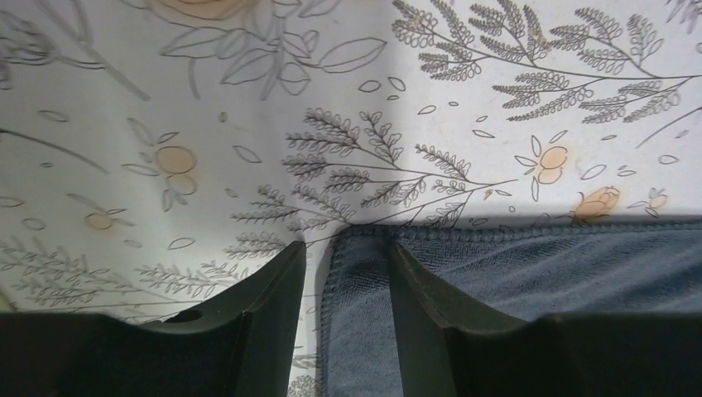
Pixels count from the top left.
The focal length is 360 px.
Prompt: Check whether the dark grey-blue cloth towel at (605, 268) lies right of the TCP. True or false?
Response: true

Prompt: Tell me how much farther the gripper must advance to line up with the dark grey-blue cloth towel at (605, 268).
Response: 0.7 centimeters

